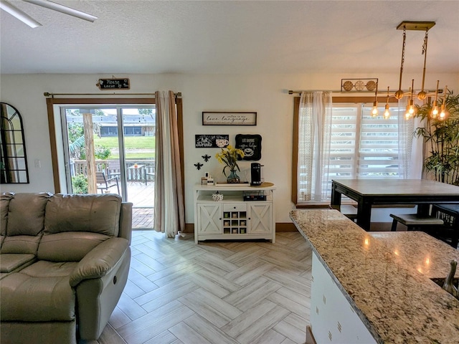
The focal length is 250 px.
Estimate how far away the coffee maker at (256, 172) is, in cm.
354.1
